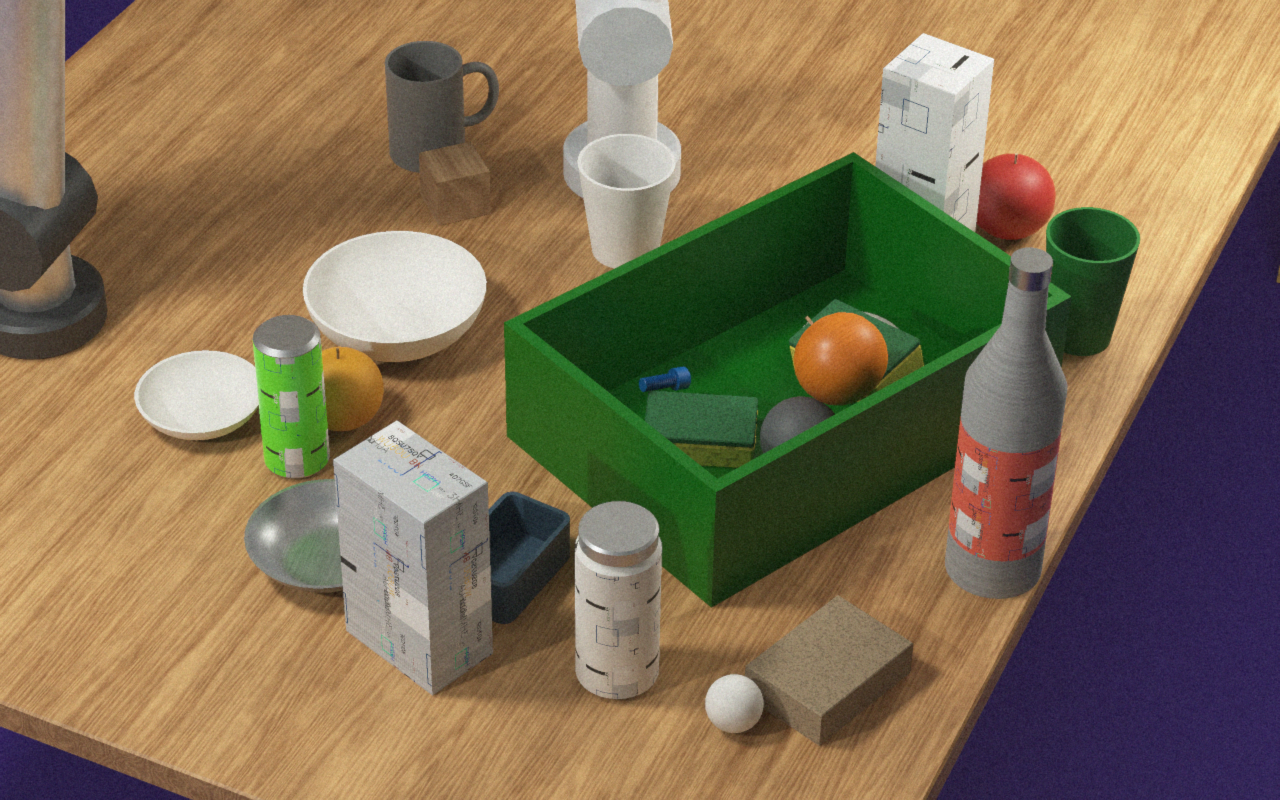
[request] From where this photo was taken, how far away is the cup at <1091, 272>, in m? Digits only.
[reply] 2.37
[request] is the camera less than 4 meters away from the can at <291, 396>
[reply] yep
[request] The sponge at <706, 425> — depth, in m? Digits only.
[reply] 2.31
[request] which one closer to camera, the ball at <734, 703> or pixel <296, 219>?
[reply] ball at <734, 703>
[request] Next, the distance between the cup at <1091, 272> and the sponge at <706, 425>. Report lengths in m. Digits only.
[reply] 0.35
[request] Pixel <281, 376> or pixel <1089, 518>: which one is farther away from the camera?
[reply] pixel <1089, 518>
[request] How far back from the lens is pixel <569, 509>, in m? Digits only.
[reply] 2.28
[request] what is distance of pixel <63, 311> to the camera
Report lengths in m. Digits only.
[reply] 2.41
